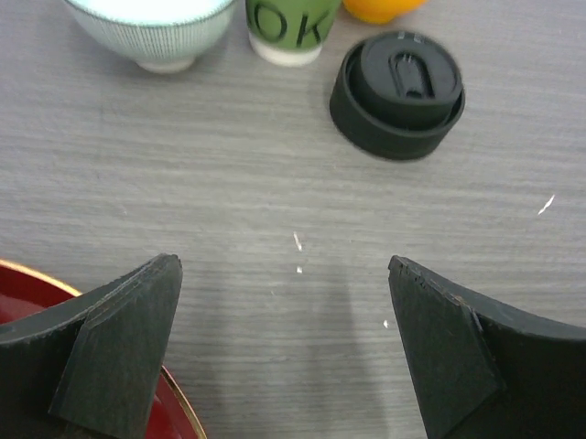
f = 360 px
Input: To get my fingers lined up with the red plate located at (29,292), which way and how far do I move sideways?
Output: In the left-right direction, the red plate located at (29,292) is displaced from the claw by 4.5 in left.
